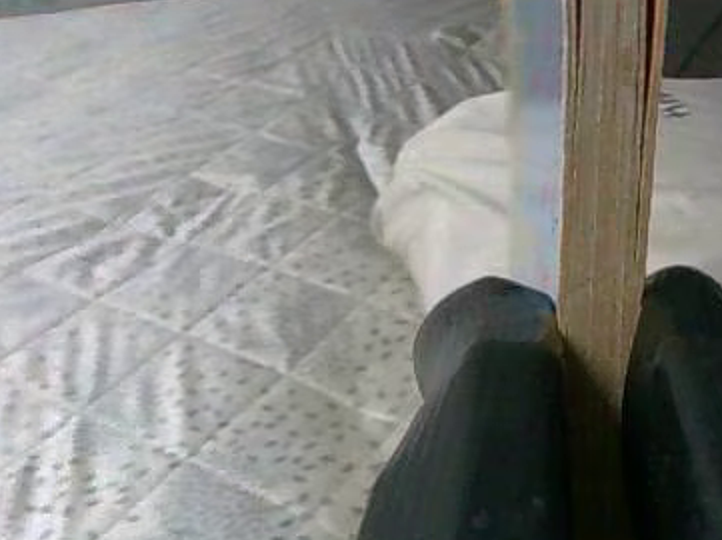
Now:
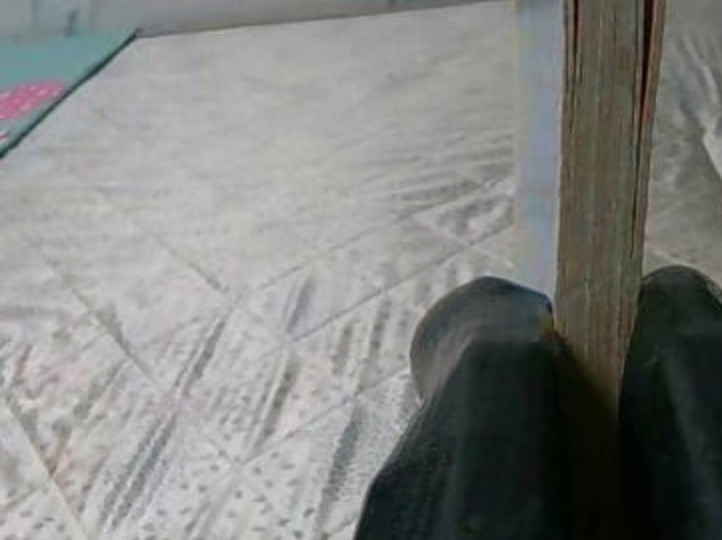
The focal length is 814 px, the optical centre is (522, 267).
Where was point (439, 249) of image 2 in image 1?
[56, 307]
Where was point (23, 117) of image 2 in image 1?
out of view
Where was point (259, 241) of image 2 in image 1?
out of view
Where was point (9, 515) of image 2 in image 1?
out of view
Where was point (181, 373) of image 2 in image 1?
out of view
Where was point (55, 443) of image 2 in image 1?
out of view
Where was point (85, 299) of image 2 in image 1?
out of view
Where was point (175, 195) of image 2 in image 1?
out of view
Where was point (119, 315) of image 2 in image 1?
out of view
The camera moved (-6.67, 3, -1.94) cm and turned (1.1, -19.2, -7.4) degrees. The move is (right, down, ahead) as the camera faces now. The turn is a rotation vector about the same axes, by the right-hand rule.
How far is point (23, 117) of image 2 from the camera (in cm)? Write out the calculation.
In image 1: out of view, so can't triangulate
Depth by eye ≈ 118.6 cm
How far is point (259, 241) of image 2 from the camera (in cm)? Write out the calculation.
In image 1: out of view, so can't triangulate
Depth by eye ≈ 82.9 cm
